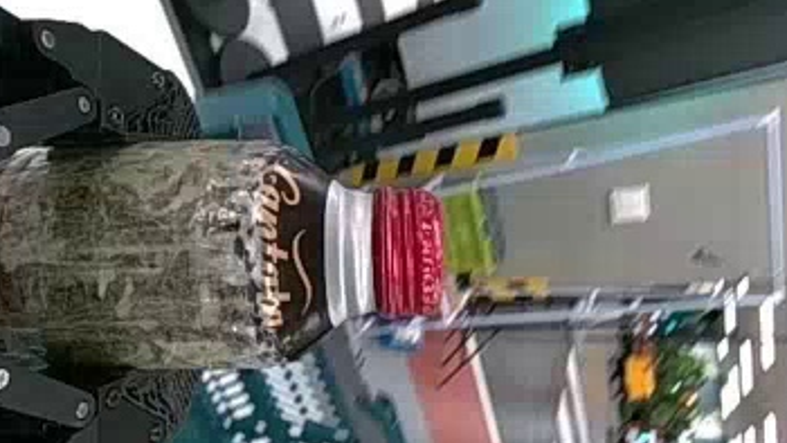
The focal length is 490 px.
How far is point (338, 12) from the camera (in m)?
2.405
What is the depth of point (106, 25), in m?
0.492
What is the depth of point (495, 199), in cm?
201.9
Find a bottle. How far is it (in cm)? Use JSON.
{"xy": [178, 255], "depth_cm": 12.4}
